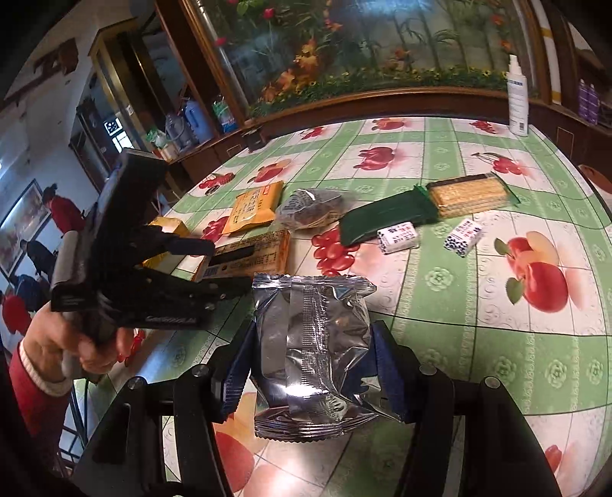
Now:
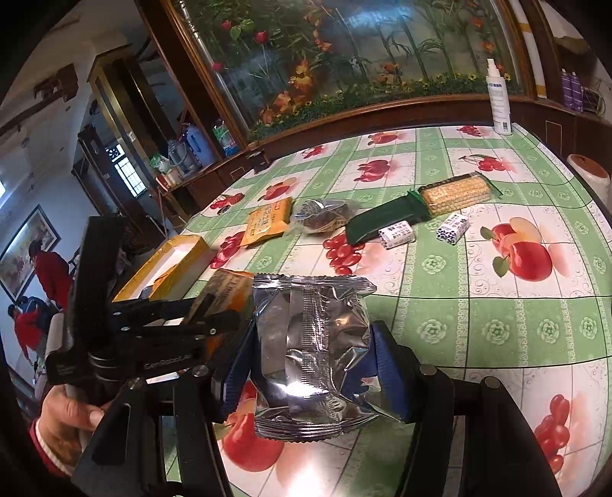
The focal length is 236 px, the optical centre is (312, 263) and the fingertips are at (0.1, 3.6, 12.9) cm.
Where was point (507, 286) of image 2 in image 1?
[520, 315]
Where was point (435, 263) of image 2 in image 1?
[441, 278]
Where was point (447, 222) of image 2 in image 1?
[458, 229]
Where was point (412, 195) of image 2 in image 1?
[419, 191]
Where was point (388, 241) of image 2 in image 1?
[387, 245]
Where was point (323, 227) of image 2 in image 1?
[314, 223]
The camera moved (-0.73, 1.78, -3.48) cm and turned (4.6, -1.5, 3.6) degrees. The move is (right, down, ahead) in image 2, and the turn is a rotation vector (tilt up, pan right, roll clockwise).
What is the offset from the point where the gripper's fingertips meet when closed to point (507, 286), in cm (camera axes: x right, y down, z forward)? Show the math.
Same point in image 1: (520, 315)
Lens distortion: too large to triangulate
Depth ≈ 14.3 cm
Right of the camera ≈ 16.0 cm
Down from the camera ≈ 1.9 cm
Offset = (right, down, depth) - fingertips = (16.0, 1.9, 14.3) - (0.1, 3.6, 12.9) = (15.9, -1.7, 1.4) cm
Would closing now pinch that exact spot? no
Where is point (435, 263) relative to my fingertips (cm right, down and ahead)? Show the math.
Same point in image 1: (441, 278)
Lens distortion: large, but it mostly cancels out here
Corrected for the turn = (441, 278) rotated by (-4.6, 1.5, -3.6) degrees = (451, 289)
Disparity in y = 289 - 263 = 26 px
Pixels from centre = 289 - 263 = 26 px
Depth = (focal length · move down - pixels from centre · move ahead) / disparity = (236 · 1.78 - 26 · (-3.48)) / 26 = (420.08 - (-90.48)) / 26 = 510.56 / 26 = 19.6 cm
Right of the camera ≈ 11.4 cm
Down from the camera ≈ 0.1 cm
Offset = (right, down, depth) - fingertips = (11.4, 0.1, 19.6) - (0.1, 3.6, 12.9) = (11.3, -3.5, 6.7) cm
Would closing now pinch that exact spot? no
